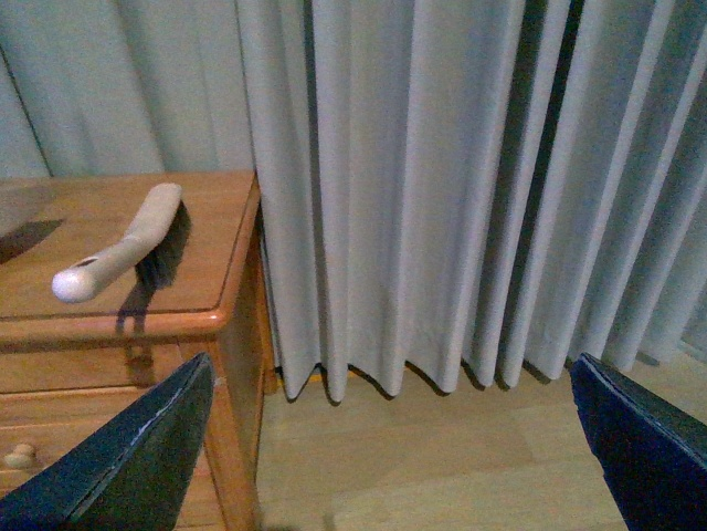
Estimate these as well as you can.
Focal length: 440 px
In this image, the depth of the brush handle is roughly 10.6 inches.
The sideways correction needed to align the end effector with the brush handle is 7.0 inches left.
